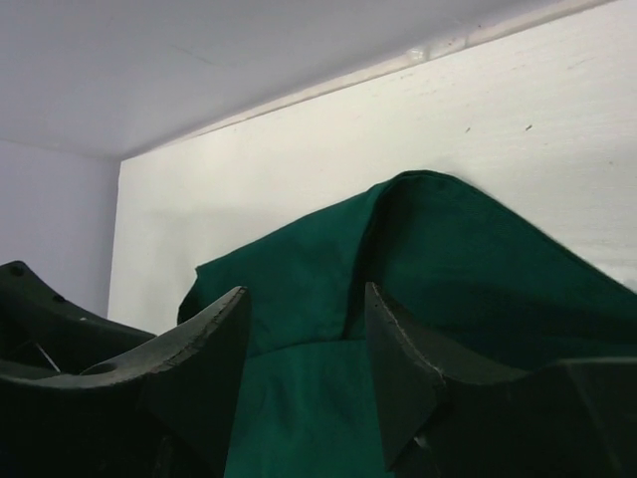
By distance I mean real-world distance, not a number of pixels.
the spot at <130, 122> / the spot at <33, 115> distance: 10.8 centimetres
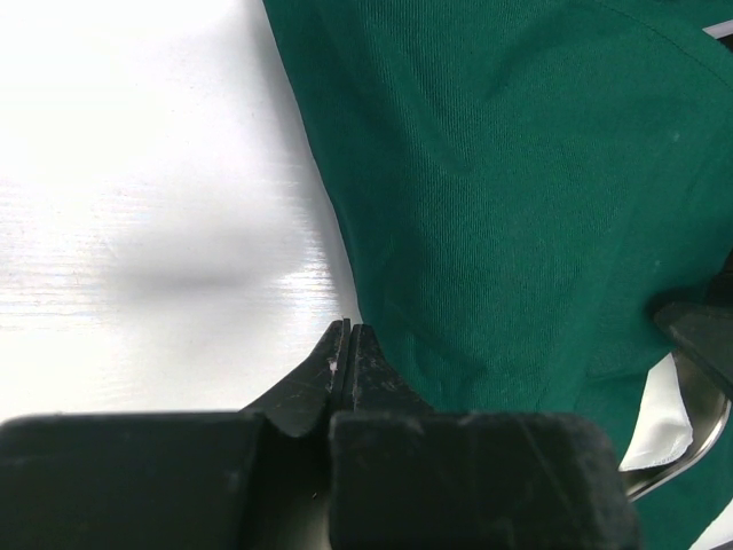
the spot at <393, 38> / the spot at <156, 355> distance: 13.5 centimetres
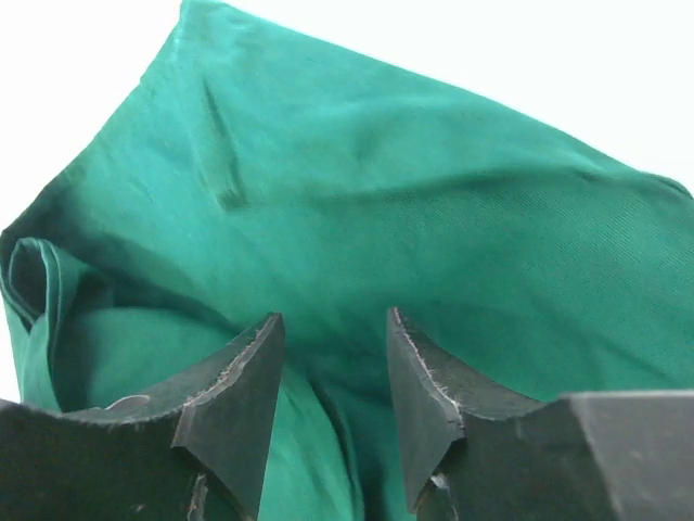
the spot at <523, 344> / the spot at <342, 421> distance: 8.5 centimetres
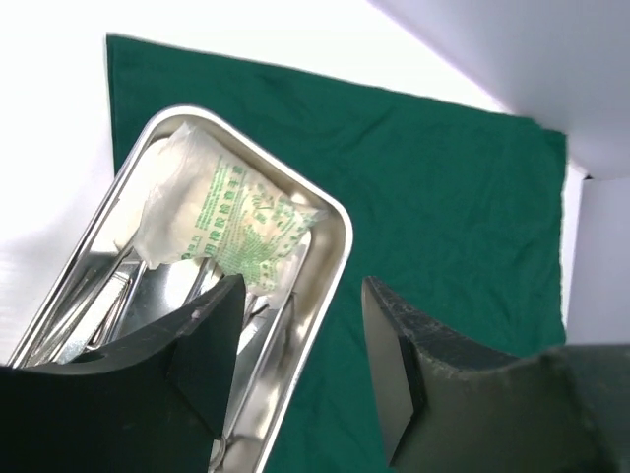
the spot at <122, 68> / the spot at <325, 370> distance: 26.8 centimetres
